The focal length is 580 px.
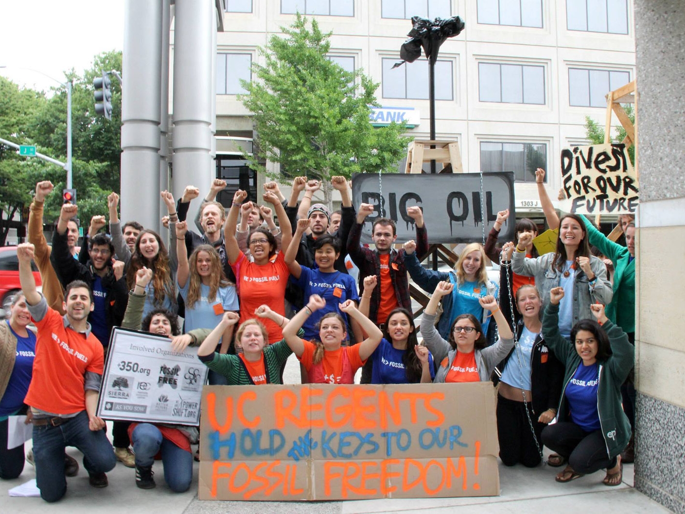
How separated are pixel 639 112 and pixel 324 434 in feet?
10.5

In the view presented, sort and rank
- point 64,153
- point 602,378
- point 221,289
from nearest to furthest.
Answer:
point 602,378 → point 221,289 → point 64,153

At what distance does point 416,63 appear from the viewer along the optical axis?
27.3 meters

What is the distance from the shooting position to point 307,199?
5606 millimetres

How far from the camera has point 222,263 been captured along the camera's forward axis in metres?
5.36

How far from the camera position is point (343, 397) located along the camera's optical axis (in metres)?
4.23

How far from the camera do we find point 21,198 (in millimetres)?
35104

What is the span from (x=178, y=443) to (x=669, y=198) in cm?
384

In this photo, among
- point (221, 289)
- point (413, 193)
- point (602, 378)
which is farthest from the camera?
point (413, 193)

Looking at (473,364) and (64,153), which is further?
(64,153)

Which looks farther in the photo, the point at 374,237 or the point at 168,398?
the point at 374,237

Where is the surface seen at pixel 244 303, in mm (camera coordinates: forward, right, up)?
(4963, -833, -398)

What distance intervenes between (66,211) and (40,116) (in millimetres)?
27935

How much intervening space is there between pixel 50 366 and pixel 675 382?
4.24m

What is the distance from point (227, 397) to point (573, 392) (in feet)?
8.37

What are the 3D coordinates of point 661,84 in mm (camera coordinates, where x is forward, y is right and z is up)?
(3882, 2130, 1150)

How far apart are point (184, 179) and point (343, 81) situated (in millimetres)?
16474

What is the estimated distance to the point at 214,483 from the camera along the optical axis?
13.3 feet

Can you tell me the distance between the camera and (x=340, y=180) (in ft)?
17.1

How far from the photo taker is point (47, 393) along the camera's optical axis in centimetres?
403

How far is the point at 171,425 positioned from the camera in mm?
4370

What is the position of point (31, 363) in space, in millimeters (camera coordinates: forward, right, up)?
(4517, -2412, -822)
